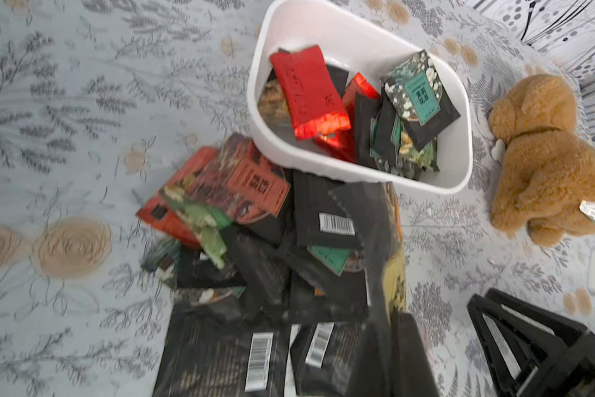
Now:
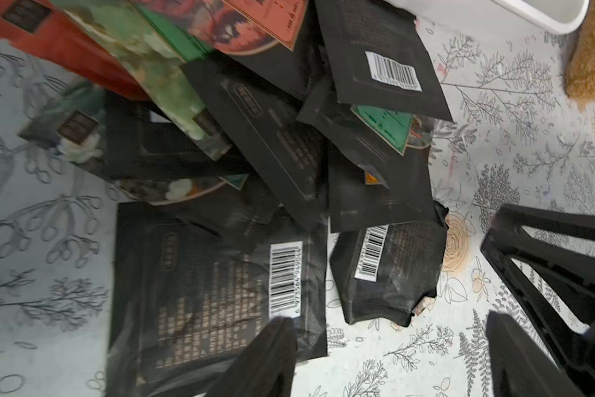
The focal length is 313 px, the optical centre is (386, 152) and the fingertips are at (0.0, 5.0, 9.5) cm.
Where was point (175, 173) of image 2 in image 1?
[206, 285]
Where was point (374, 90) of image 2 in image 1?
[321, 236]
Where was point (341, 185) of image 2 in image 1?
[298, 294]
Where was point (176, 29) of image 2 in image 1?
[219, 212]
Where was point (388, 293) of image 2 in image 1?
[333, 379]
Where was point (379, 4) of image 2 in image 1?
[335, 182]
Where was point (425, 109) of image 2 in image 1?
[356, 245]
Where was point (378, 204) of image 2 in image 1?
[323, 308]
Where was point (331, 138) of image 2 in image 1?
[292, 266]
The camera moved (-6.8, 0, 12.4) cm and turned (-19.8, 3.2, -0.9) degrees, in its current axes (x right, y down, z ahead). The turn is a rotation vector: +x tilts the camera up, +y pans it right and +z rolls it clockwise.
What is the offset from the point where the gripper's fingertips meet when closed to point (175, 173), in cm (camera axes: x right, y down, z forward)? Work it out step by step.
In image 1: (206, 285)
Lens distortion: small, but non-square pixels can throw off triangulation
Depth by eye: about 12.3 cm
Right of the camera = (x - centre x) * depth / focal length = (175 - 386) * 12.3 / 313 = -8.3 cm
Down from the camera = (y - centre y) * depth / focal length = (173 - 152) * 12.3 / 313 = 0.8 cm
From the fingertips = (right, down, depth) - fingertips = (-8.3, 0.8, 12.3) - (0.0, 5.0, 9.5) = (-8.3, -4.2, 2.8) cm
Between the fingers? no
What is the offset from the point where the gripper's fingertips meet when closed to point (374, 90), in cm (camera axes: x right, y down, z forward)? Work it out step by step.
In image 1: (321, 236)
Lens distortion: small
Corrected for the turn = (321, 236) rotated by (19.8, -3.2, 0.9) degrees = (304, 125)
Shift in x = 304 - 374 = -70 px
Pixels from centre = 304 - 386 = -82 px
Depth = (focal length * move right - pixels from centre * move ahead) / shift = (313 * (-6.8) - (-82) * 12.4) / (-70) = (-2128.4 - (-1016.8)) / (-70) = -1111.6 / (-70) = 15.9 cm
Right of the camera: about -0.6 cm
Down from the camera: about -2.9 cm
From the fingertips = (right, down, depth) - fingertips = (-0.6, -2.9, 15.9) - (0.0, 5.0, 9.5) = (-0.6, -7.9, 6.4) cm
Between the fingers? no
